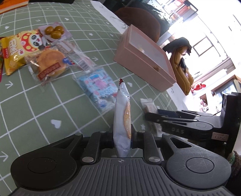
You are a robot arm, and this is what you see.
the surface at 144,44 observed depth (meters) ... 0.408
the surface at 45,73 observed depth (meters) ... 0.148
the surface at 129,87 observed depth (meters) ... 0.286
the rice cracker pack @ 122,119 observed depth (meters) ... 0.100
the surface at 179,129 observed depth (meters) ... 0.144
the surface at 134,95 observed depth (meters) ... 0.281
